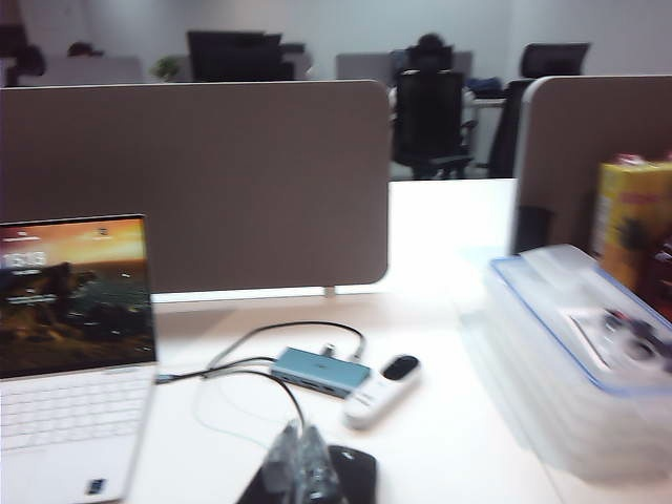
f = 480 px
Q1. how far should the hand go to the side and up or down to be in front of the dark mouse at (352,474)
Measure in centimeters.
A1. right 1.4 cm, down 31.1 cm

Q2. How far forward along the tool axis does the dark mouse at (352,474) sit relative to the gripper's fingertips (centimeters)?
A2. around 19.8 cm

